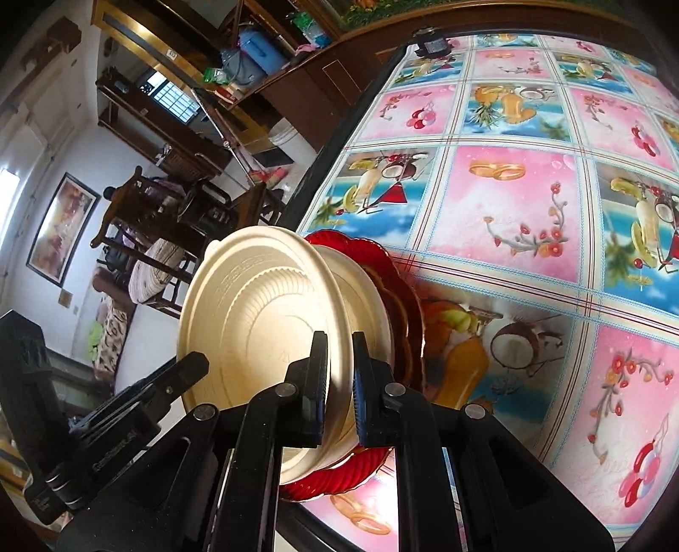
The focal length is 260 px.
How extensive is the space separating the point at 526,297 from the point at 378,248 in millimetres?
106

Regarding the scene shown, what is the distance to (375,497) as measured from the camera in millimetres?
131

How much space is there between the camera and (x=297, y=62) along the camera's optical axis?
1.02m

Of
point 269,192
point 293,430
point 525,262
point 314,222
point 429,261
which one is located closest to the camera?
point 293,430

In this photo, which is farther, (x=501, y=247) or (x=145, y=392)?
(x=501, y=247)

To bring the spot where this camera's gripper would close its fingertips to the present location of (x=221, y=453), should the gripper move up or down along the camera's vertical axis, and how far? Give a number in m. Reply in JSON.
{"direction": "down", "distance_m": 0.017}

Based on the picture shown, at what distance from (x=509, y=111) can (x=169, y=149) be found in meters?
4.17

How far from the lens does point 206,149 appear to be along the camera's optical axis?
3.00 meters

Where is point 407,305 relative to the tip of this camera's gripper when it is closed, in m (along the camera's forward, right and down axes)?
(0.016, 0.040, -0.021)

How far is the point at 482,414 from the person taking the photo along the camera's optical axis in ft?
0.21

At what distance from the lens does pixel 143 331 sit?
8.554ft

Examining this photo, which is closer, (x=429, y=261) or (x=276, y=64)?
(x=429, y=261)

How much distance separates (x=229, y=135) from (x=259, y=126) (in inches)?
10.75

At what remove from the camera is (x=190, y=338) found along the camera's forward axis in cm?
17.3

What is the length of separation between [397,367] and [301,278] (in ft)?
0.26

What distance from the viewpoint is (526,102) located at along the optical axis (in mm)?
188

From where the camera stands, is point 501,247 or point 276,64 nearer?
point 501,247

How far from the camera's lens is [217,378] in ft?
0.58

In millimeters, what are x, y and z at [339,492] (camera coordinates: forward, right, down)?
(105, 2, 114)

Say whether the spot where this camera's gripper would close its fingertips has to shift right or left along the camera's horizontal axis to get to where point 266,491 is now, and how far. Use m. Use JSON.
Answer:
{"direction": "left", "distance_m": 0.017}

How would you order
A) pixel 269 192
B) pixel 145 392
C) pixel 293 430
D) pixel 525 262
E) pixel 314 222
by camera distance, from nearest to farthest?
pixel 293 430
pixel 145 392
pixel 525 262
pixel 314 222
pixel 269 192

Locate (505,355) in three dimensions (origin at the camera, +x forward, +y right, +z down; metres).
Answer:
(0.134, 0.106, 0.048)

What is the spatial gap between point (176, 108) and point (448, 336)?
5.36m

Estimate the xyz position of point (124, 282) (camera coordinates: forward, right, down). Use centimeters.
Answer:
(306.3, -323.7, 7.2)

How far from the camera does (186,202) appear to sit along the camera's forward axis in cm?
87.9

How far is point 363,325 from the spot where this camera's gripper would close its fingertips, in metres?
0.02

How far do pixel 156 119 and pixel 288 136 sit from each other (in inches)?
94.50
